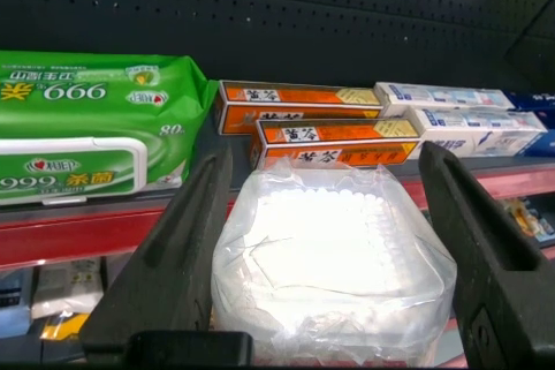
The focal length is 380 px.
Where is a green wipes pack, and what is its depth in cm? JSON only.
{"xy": [61, 127], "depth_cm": 23.5}
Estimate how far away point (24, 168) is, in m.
0.244
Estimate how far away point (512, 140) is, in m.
0.493
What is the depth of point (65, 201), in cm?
28.6
